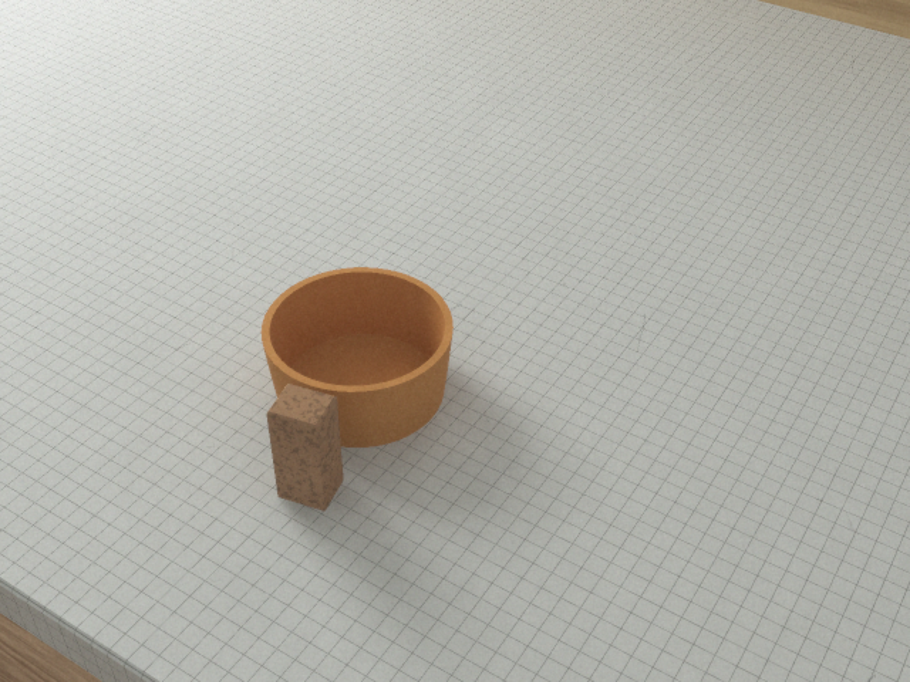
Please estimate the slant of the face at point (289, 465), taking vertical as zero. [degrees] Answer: 0
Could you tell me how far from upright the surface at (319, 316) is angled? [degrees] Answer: 6
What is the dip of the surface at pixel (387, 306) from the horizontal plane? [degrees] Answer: 84
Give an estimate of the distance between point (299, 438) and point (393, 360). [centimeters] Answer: 10.4
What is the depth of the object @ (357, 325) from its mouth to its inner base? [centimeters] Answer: 3.6
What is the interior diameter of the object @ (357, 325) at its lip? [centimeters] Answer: 7.9
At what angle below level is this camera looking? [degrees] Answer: 41
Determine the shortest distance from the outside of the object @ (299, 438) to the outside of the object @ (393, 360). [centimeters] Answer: 1.4
